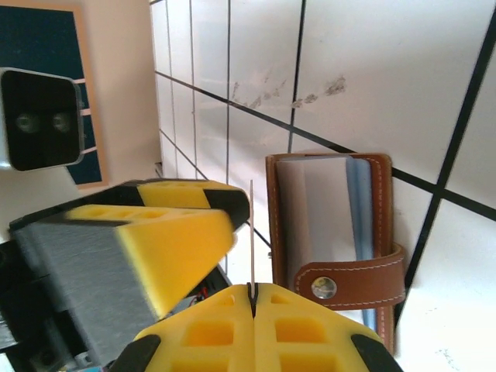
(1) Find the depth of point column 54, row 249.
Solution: 10.9 cm
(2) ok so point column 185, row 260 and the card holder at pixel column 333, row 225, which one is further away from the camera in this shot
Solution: The card holder at pixel column 333, row 225
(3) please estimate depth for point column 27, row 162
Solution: 13.3 cm
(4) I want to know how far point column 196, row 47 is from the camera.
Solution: 32.5 cm
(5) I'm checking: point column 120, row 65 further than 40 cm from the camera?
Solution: Yes
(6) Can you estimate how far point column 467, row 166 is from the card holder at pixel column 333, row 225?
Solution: 6.1 cm
